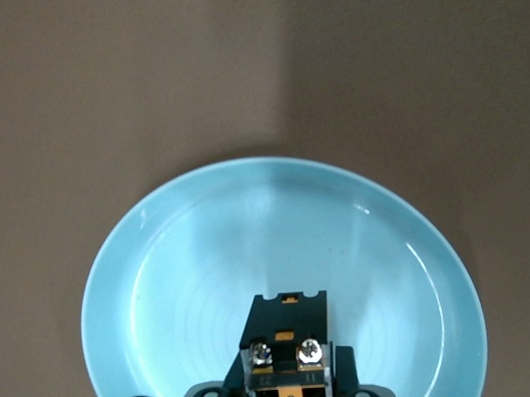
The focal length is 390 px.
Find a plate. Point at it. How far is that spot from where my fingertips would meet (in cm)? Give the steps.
Where the fingertips would meet: pixel (296, 381), depth ~ 16.4 cm
Plate: pixel (239, 229), depth ~ 17.2 cm
Ahead = object depth - fingertip depth = 17.2 - 16.4 = 0.8 cm
Right of the fingertips ~ -2.6 cm
Down from the fingertips ~ -6.4 cm
Distance = sqrt(ahead**2 + right**2 + down**2) = sqrt(0.8**2 + (-2.6)**2 + (-6.4)**2) = 7.0 cm
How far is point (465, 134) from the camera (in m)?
0.16
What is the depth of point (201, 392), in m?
0.12
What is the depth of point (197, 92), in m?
0.16
